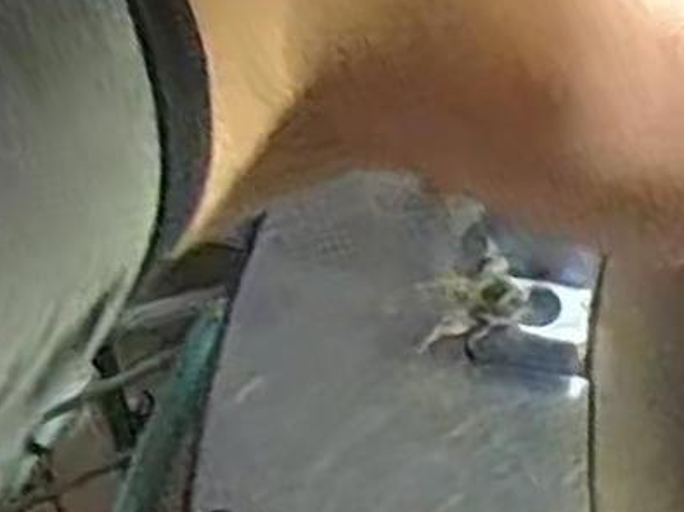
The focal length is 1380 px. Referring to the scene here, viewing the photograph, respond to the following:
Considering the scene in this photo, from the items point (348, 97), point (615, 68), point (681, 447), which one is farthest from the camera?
point (681, 447)

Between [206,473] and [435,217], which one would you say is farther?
[435,217]

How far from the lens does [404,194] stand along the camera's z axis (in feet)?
1.595

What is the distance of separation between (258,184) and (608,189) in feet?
0.248

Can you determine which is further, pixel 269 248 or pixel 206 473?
pixel 269 248

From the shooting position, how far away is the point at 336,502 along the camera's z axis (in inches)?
16.26

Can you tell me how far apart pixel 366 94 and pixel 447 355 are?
182 millimetres

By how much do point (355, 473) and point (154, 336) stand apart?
40.9 centimetres

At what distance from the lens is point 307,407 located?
43.1 centimetres

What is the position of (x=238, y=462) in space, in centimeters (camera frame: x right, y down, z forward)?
(-3.1, 6.2, 41.7)

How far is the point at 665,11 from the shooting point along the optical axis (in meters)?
0.243

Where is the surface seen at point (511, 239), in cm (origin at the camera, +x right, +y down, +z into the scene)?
(5.3, -0.5, 43.0)

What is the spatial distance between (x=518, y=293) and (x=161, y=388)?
395mm

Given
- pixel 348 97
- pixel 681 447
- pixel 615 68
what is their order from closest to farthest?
pixel 615 68 → pixel 348 97 → pixel 681 447

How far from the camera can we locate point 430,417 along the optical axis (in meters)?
0.433

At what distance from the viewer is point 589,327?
17.10 inches

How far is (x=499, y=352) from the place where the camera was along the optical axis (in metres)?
0.436

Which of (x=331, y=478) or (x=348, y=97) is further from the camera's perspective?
(x=331, y=478)

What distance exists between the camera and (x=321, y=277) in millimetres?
459

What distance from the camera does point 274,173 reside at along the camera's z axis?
0.290 metres

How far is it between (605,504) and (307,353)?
105 millimetres

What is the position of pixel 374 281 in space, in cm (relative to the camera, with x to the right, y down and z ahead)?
(1.1, 0.8, 46.2)
